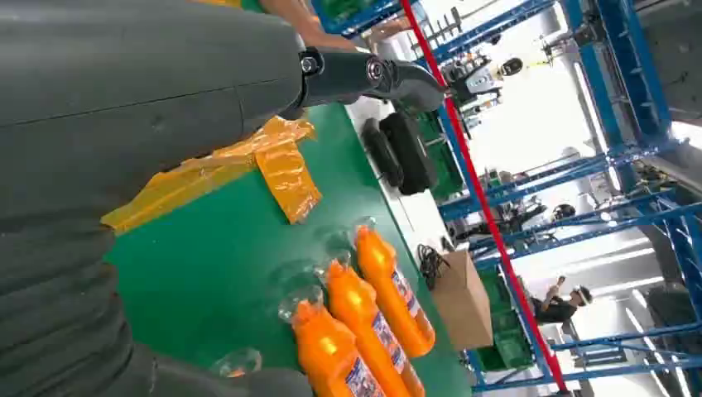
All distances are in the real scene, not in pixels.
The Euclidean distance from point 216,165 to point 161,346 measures 22.0cm.
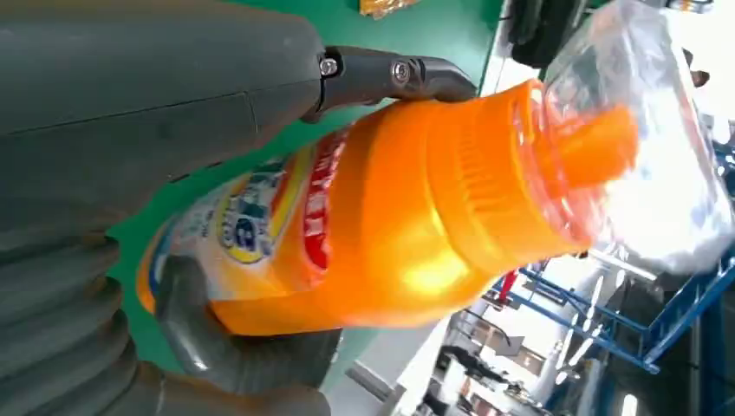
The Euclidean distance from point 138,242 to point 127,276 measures 2.8cm.
